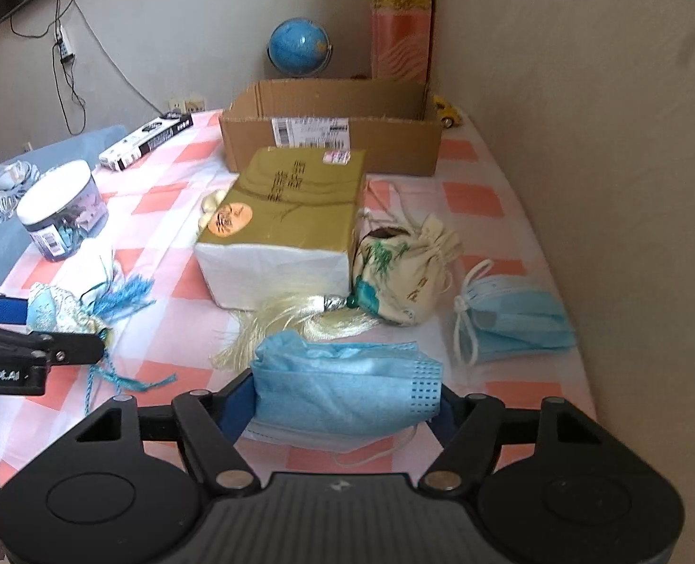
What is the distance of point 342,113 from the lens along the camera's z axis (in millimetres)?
431

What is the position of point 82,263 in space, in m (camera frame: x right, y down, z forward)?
(-0.267, -0.022, 0.283)

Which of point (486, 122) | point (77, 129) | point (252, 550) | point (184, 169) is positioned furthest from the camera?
point (77, 129)

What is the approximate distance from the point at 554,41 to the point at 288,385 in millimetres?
347

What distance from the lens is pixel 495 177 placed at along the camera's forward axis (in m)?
0.36

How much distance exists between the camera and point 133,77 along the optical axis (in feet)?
3.64

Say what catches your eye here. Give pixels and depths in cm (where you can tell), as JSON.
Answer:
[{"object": "folded blue face mask", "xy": [348, 383], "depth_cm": 11.5}, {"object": "cream painted pouch", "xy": [405, 270], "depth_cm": 22.9}, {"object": "pale tassel", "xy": [296, 322]}]

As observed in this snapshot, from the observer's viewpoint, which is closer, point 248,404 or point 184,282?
point 248,404

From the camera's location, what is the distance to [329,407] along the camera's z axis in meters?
0.12

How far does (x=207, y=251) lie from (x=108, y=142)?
0.87 meters

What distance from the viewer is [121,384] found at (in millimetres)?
194

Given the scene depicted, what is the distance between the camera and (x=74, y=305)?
0.18 m

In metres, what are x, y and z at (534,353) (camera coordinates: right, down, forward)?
(0.126, 0.047, 0.209)

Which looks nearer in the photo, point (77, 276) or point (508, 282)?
point (508, 282)

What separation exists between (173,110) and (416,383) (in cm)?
157.5

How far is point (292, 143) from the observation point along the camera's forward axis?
33.7 cm

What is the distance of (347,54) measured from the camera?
1.10m

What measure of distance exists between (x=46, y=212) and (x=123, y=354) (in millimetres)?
184
